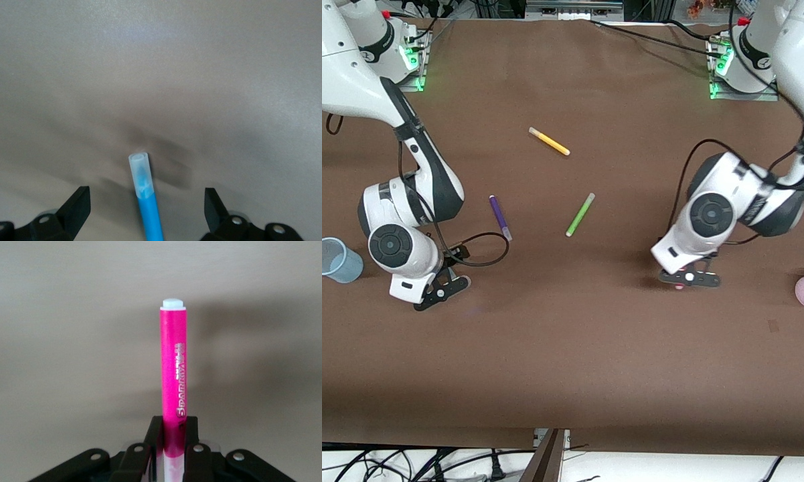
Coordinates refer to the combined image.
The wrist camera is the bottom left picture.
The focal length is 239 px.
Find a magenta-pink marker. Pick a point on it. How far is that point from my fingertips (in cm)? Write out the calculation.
Where the fingertips would meet: pixel (174, 431), depth ≈ 16.4 cm
Magenta-pink marker: pixel (173, 363), depth ≈ 13.4 cm
Ahead = object depth - fingertip depth = 13.4 - 16.4 = -3.0 cm
Right of the fingertips ≈ 0.1 cm
Down from the fingertips ≈ -4.9 cm
Distance = √(ahead² + right² + down²) = √((-3.0)² + 0.1² + (-4.9)²) = 5.7 cm
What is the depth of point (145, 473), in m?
0.10
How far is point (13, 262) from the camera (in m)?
0.20
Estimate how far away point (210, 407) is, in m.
0.22
